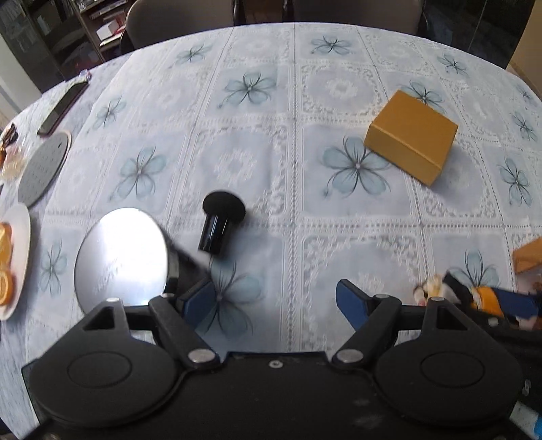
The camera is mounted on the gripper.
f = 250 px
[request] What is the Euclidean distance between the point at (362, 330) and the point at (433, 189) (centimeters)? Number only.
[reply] 23.1
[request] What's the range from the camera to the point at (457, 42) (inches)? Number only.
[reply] 43.5
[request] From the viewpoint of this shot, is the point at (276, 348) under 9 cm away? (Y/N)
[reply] N
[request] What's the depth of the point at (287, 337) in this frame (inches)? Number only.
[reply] 7.8
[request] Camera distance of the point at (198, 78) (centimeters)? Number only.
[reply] 34.1
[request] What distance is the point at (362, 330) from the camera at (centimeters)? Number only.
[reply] 7.3
